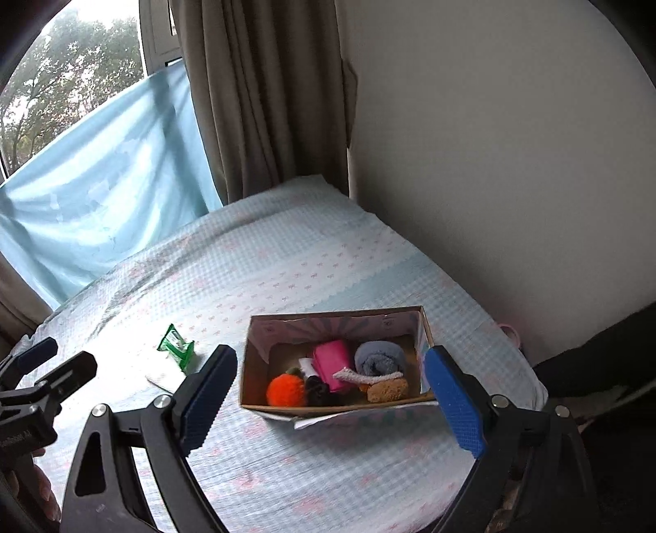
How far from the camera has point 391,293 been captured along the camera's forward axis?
1.857 feet

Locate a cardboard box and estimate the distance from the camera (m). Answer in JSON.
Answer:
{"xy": [424, 328], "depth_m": 0.400}

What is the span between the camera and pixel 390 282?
0.59m

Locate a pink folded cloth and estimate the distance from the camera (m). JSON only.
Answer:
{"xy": [333, 361], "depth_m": 0.431}

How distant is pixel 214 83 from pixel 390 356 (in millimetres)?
874

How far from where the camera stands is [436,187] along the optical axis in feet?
2.15

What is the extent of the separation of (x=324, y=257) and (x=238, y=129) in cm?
52.7

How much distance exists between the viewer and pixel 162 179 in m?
0.81

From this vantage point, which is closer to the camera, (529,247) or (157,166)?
(529,247)

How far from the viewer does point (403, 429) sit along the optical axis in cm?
37.0

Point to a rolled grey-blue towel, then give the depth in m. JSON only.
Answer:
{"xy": [379, 357], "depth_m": 0.395}

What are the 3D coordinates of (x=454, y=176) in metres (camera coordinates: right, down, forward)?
(0.344, -0.278, 0.578)

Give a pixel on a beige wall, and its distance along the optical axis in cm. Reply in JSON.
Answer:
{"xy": [492, 144], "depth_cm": 42.8}

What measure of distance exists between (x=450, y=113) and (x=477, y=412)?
0.68 metres

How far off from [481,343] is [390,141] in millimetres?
663

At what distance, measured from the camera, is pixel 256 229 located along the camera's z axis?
2.464 feet

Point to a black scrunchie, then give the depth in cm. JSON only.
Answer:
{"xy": [318, 390], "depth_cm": 38.4}

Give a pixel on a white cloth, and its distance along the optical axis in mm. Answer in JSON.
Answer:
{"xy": [164, 375], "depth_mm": 461}

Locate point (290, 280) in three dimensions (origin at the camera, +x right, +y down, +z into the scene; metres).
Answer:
(-0.092, 0.002, 0.616)

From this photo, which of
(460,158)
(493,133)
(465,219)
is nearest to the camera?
(493,133)

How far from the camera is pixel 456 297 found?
0.54 meters

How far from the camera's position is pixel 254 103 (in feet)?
2.21

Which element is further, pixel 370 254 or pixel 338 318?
pixel 370 254
